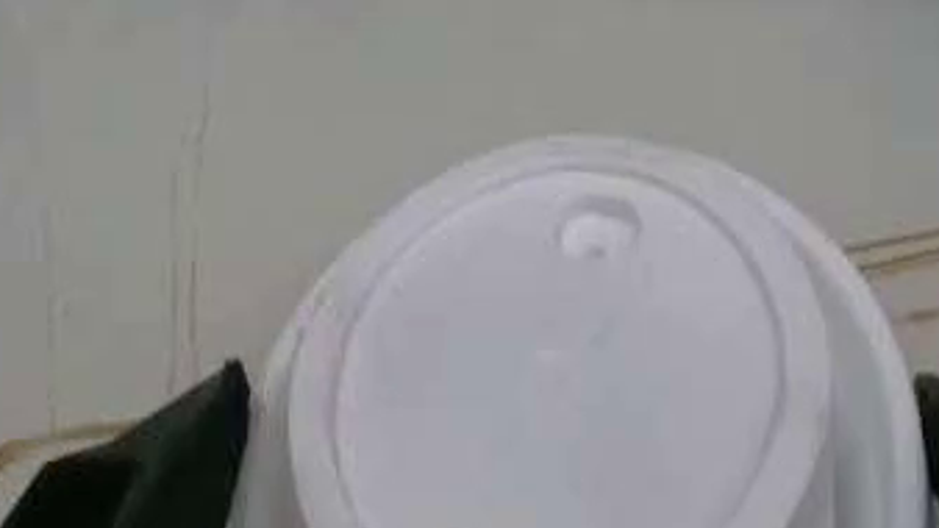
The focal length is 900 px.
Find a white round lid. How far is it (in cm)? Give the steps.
Pixel: (562, 373)
Endpoints: (290, 416), (826, 416)
Apparent size = 826 - 290 = 536 px
Real size ≈ 6.7 cm
Depth = focal length × real size / apparent size = 900 × 6.7 / 536 = 11.2 cm
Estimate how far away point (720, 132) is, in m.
0.163
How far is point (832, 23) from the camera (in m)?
0.173
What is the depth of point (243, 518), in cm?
12.4
